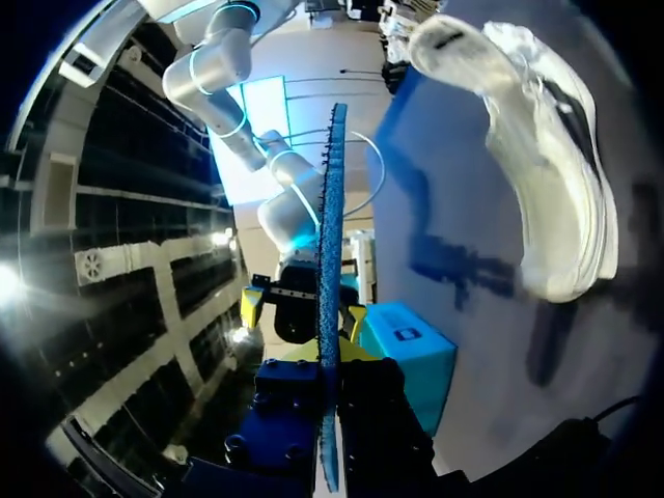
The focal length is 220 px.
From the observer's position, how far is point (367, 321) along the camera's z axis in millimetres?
580

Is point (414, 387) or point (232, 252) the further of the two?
point (232, 252)

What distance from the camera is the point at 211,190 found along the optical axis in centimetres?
491.4

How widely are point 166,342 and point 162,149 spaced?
3921 millimetres

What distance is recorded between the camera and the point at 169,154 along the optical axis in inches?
134.80

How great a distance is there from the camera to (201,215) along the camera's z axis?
4.63 metres

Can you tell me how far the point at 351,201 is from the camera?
7.263ft

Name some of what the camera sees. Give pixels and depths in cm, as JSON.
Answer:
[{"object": "insole", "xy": [330, 270], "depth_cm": 8.0}]

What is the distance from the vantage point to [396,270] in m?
0.73

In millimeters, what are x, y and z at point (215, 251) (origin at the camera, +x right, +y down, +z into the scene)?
(-2941, -70, 5085)

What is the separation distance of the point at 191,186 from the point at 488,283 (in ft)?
18.02

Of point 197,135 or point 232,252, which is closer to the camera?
point 197,135

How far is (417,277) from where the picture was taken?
1.823ft

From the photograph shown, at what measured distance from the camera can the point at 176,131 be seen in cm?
352.0

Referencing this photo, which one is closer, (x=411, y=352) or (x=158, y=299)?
(x=411, y=352)

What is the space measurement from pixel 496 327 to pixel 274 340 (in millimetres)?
2925

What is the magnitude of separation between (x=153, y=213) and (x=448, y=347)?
4686 millimetres

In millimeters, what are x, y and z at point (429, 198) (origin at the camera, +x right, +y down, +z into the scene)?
(225, -127, 454)
